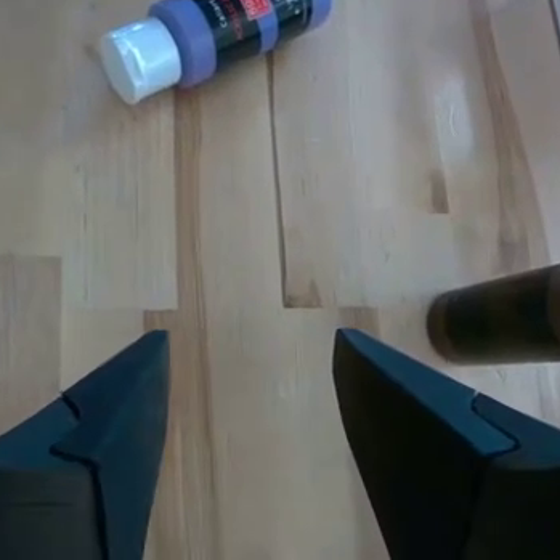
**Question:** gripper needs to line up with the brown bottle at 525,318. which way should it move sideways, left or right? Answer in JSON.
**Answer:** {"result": "right"}

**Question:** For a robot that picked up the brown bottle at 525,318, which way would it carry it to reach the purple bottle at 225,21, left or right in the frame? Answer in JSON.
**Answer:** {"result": "left"}

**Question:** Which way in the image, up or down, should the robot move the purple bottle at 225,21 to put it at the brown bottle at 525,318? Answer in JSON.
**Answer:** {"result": "down"}

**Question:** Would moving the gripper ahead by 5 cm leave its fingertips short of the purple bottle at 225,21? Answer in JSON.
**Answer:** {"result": true}

